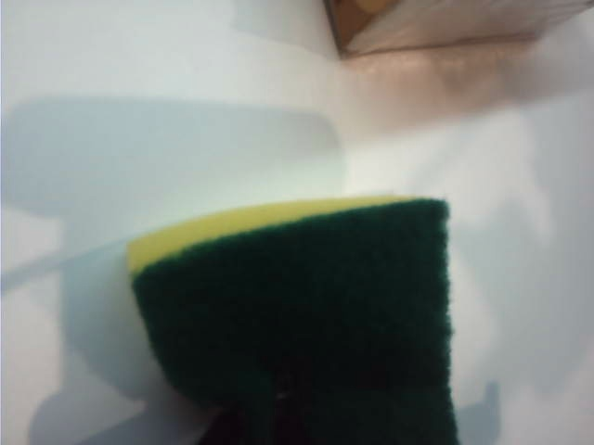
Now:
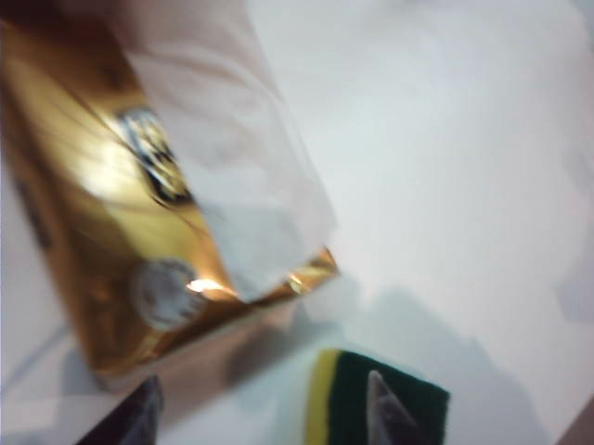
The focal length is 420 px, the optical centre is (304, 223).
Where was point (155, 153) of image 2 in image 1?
out of view
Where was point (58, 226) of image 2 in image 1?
out of view
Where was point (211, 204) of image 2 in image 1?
out of view
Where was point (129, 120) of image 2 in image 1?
out of view
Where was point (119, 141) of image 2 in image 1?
out of view
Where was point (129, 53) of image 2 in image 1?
out of view
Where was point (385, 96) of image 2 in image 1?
out of view
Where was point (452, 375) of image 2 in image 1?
out of view
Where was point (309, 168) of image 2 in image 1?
out of view
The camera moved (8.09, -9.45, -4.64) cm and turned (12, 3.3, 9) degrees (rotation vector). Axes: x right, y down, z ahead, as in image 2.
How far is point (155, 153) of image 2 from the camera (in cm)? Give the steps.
Same point in image 1: out of view, so can't triangulate
Estimated depth ≈ 15.5 cm
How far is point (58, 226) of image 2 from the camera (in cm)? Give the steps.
Same point in image 1: out of view, so can't triangulate
Estimated depth ≈ 14.4 cm
